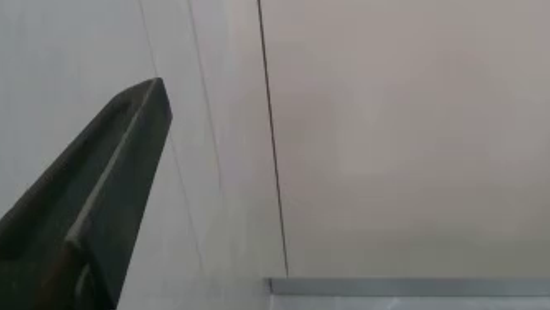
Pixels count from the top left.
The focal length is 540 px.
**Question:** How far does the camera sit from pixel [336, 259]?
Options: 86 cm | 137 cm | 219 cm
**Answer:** 86 cm

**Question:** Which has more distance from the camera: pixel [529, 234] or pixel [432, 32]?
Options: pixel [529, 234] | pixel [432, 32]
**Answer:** pixel [529, 234]

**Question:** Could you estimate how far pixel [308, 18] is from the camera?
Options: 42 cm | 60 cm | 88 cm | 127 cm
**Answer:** 60 cm

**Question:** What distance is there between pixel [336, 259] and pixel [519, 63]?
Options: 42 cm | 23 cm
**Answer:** 42 cm

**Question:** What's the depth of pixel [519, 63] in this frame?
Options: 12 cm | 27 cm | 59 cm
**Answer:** 59 cm

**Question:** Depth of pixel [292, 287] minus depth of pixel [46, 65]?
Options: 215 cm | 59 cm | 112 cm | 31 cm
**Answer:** 59 cm

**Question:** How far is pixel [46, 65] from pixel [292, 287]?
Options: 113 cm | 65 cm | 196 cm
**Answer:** 65 cm

